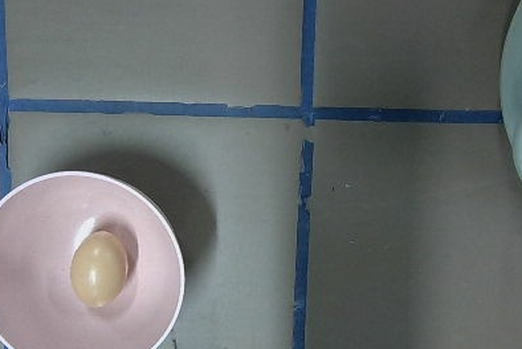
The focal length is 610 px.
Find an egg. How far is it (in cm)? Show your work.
Location: (98, 266)
Edge pixels: (75, 292), (122, 246)
Size in pixels = √((122 − 75)² + (292 − 246)²) = 66 px
Real size ≈ 4.9 cm
Depth = focal length × real size / size in pixels = 610 × 4.9 / 66 = 45.3 cm
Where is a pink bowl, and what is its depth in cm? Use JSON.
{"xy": [33, 231], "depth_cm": 47.5}
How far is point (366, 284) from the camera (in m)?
0.50
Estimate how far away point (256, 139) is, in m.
0.48
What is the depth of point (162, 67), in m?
0.47
